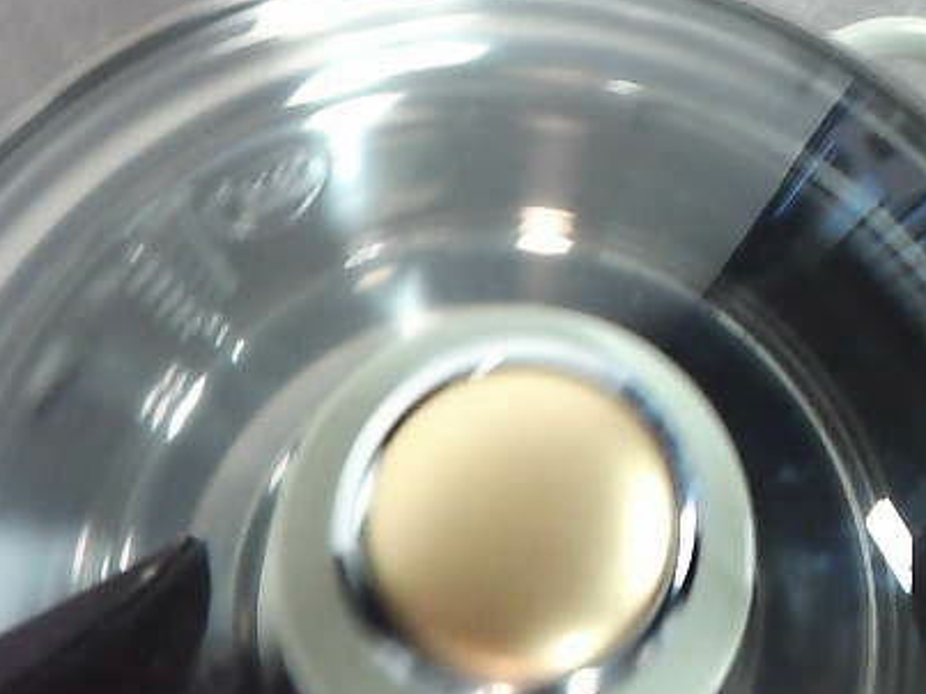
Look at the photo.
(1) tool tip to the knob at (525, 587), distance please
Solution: 0.9 cm
